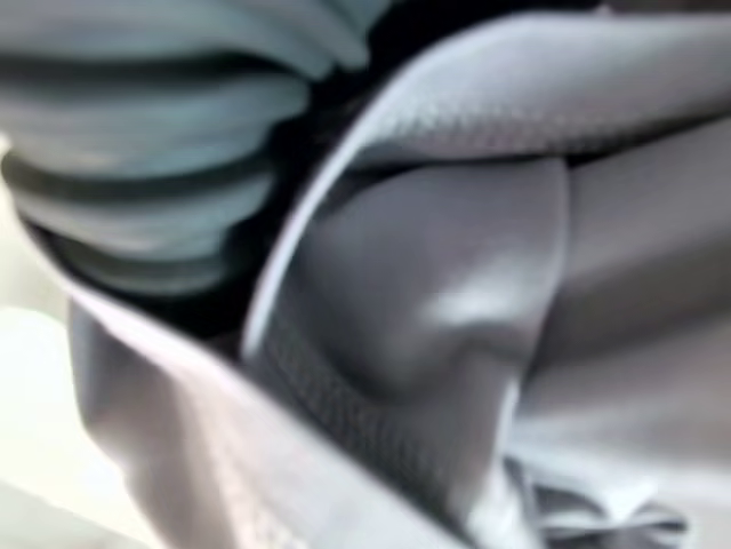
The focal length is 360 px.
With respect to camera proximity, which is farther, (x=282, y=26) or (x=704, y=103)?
(x=704, y=103)

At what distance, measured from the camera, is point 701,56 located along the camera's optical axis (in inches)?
2.45

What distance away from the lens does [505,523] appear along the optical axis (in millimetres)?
69

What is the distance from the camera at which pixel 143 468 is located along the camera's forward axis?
0.07 m

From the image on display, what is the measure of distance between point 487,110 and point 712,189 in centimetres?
4.7

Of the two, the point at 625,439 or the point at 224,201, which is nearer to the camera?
the point at 224,201

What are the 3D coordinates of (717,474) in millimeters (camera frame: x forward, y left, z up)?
(66, -69, -34)

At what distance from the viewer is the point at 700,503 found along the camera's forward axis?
0.07 meters

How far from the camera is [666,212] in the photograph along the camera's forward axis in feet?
0.24

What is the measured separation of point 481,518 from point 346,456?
28 millimetres

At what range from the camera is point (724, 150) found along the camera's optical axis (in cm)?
6.8

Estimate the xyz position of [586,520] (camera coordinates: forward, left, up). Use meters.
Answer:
(0.076, -0.050, -0.048)

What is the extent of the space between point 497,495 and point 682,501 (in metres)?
0.04

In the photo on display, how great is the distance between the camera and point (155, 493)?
7.2cm

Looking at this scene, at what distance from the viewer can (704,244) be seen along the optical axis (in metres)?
0.07

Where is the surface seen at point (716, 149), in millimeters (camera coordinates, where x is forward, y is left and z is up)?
(69, -71, 27)

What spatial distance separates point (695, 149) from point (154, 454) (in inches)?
4.81

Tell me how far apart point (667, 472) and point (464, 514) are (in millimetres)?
42

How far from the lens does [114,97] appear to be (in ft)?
0.13

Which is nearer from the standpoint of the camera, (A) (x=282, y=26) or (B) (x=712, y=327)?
(A) (x=282, y=26)
